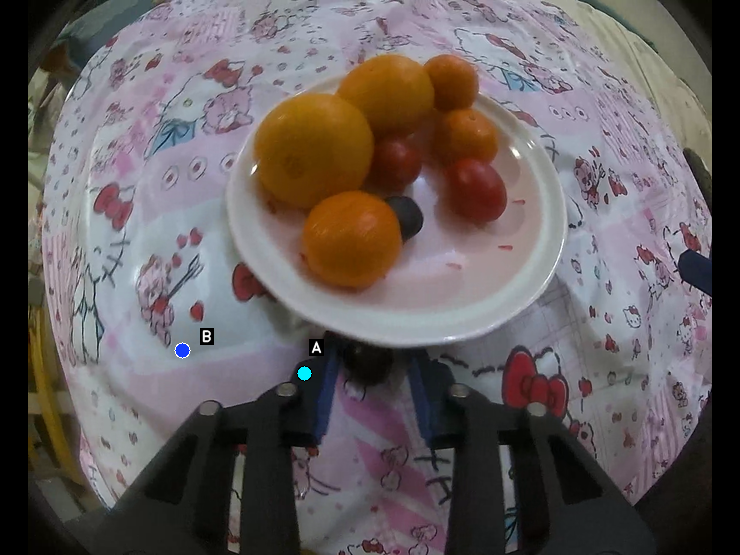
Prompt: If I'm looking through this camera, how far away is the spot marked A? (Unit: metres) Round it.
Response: 0.09

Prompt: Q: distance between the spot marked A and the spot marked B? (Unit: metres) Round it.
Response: 0.08

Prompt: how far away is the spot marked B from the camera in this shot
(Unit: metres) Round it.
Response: 0.11

